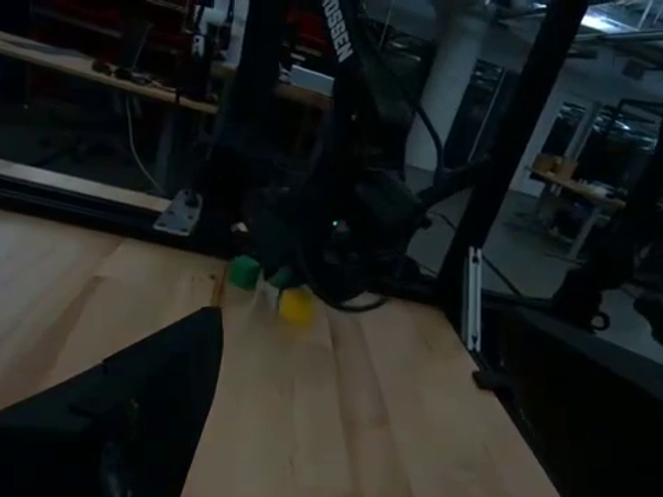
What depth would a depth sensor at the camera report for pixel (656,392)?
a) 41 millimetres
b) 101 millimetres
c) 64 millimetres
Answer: c
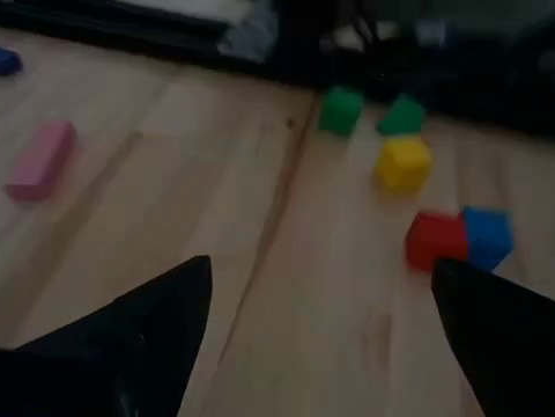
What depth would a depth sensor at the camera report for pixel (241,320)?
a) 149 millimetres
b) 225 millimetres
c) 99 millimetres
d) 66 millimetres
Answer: b
